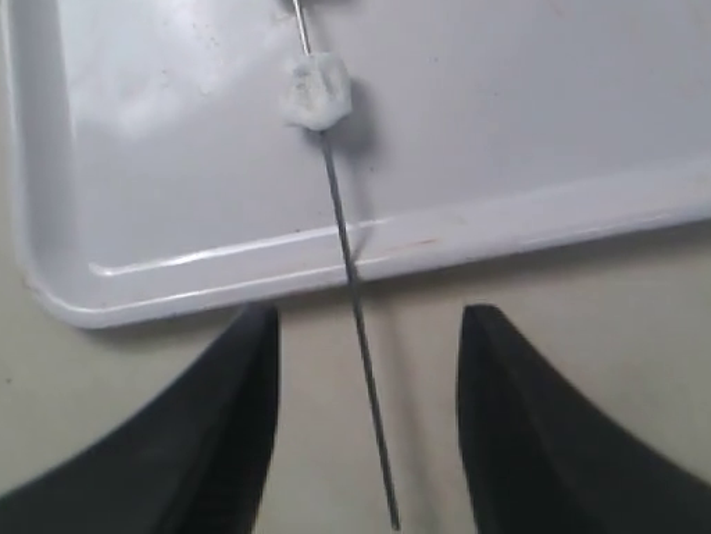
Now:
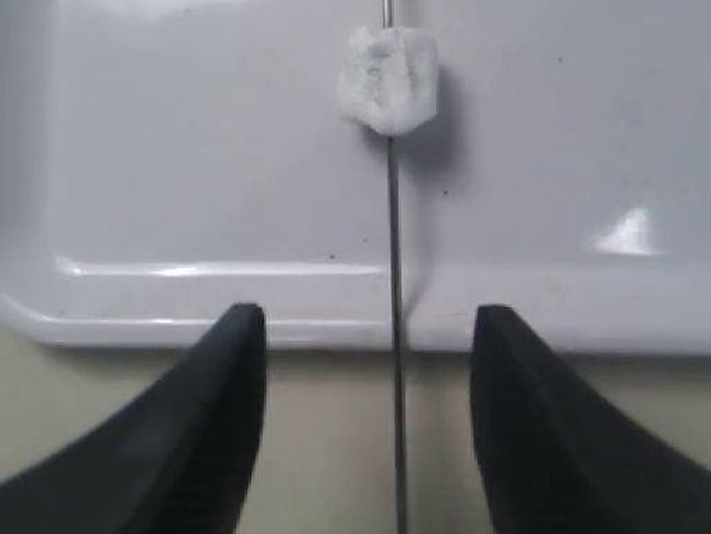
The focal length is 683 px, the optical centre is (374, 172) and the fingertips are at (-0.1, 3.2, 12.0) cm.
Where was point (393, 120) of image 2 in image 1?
[320, 117]
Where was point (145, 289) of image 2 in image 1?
[160, 275]
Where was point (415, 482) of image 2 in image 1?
[381, 382]
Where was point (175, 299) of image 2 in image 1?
[183, 278]
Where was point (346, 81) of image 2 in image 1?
[283, 98]
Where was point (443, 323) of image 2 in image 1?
[384, 257]
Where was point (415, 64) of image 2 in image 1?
[329, 76]
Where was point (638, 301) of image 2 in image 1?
[522, 214]
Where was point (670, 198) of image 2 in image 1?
[528, 140]
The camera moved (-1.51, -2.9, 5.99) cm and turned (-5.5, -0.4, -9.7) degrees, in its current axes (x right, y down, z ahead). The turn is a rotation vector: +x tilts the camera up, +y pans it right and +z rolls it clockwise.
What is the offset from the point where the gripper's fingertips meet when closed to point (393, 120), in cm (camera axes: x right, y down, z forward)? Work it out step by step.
Same point in image 1: (320, 117)
Lens distortion: small
Without the rotation = (320, 117) rotated by (5.5, 0.4, 9.7) degrees = (340, 43)
Disparity in y = 43 - 120 = -77 px
Pixels from centre = 43 - 172 = -129 px
Depth = (focal length · move down - pixels from centre · move ahead) / disparity = (683 · (-2.9) - (-129) · 5.99) / (-77) = (-1980.7 - (-772.71)) / (-77) = -1207.99 / (-77) = 15.7 cm
Right of the camera = (x - centre x) · depth / focal length = (393 - 374) · 15.7 / 683 = 0.4 cm
Down from the camera = (y - centre y) · depth / focal length = (120 - 172) · 15.7 / 683 = -1.2 cm
Offset = (right, down, depth) - fingertips = (0.4, -1.2, 15.7) - (-0.1, 3.2, 12.0) = (0.5, -4.4, 3.7) cm
Would the fingertips close on that exact spot? no
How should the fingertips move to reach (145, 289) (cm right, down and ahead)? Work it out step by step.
Same point in image 1: (160, 275)
Lens distortion: small
Without the rotation = (160, 275) rotated by (5.5, 0.4, 9.7) degrees = (158, 172)
Disparity in y = 172 - 289 = -117 px
Pixels from centre = 172 - 172 = 0 px
Depth = (focal length · move down - pixels from centre · move ahead) / disparity = (683 · (-2.9) - 0 · 5.99) / (-117) = (-1980.7 - 0) / (-117) = -1980.7 / (-117) = 16.9 cm
Right of the camera = (x - centre x) · depth / focal length = (145 - 374) · 16.9 / 683 = -5.7 cm
Down from the camera = (y - centre y) · depth / focal length = (289 - 172) · 16.9 / 683 = 2.9 cm
Offset = (right, down, depth) - fingertips = (-5.7, 2.9, 16.9) - (-0.1, 3.2, 12.0) = (-5.6, -0.3, 4.9) cm
Would the fingertips close on that exact spot? no
